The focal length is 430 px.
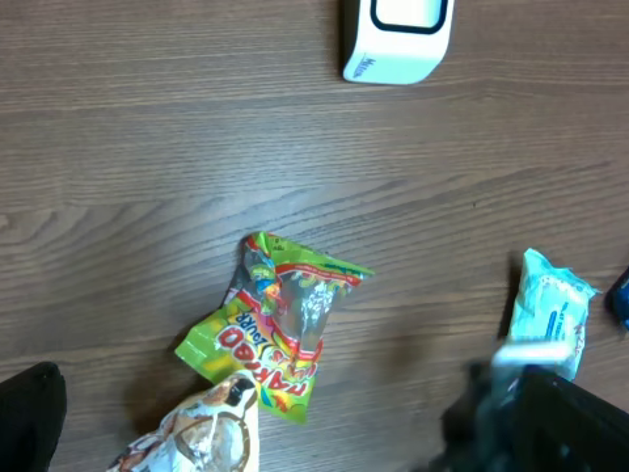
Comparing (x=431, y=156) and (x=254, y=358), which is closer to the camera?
(x=254, y=358)

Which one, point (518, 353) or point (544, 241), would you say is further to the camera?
point (544, 241)

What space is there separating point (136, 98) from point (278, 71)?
139 mm

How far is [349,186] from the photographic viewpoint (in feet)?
1.43

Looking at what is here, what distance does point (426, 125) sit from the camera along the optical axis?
0.46 m

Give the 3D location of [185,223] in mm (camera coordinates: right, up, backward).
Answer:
(-121, 12, -390)

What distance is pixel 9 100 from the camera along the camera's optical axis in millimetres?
355

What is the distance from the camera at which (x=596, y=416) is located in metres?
0.07

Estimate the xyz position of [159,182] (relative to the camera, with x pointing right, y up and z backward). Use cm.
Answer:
(-14.5, 4.9, -38.6)

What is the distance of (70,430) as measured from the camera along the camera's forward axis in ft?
1.17

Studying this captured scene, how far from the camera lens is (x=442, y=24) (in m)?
0.39

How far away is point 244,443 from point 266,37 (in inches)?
14.80

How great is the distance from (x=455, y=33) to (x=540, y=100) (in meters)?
0.13

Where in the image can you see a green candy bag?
(285,319)

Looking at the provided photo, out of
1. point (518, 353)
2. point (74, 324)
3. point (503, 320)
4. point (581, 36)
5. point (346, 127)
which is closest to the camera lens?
point (518, 353)

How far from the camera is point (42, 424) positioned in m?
0.08

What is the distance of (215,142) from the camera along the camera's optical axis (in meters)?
0.40

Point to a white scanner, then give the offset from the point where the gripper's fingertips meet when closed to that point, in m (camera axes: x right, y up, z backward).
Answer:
[393,38], offset (0.077, 0.208, -0.286)
